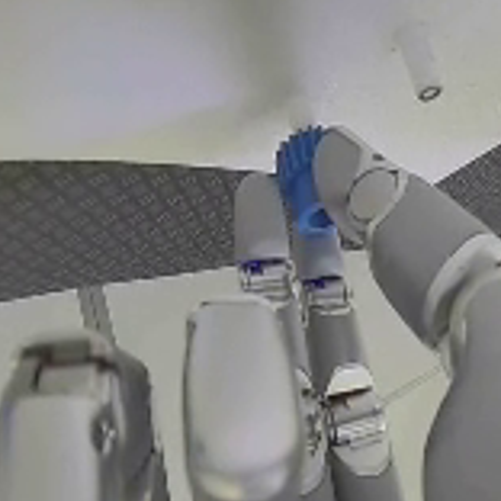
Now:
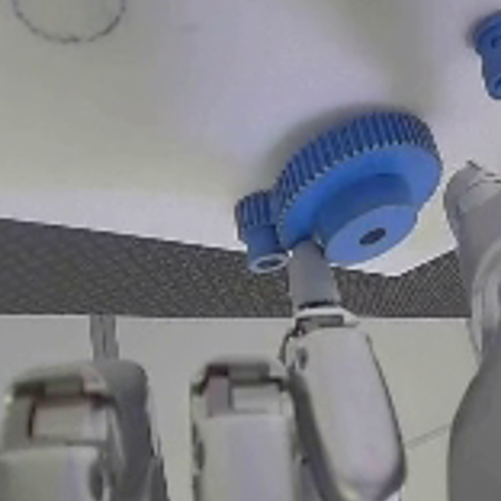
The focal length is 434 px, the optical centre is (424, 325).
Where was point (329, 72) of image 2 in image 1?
out of view
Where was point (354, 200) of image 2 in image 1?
moved
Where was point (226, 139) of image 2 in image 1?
out of view
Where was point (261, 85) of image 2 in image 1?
out of view
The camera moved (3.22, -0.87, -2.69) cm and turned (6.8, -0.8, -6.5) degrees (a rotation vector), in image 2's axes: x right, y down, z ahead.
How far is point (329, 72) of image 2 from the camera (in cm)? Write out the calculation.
Match in image 1: out of view, so can't triangulate
Estimated depth ≈ 11.0 cm
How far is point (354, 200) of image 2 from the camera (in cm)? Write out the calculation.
Match in image 1: it moved, so can't triangulate
Estimated depth ≈ 13.8 cm
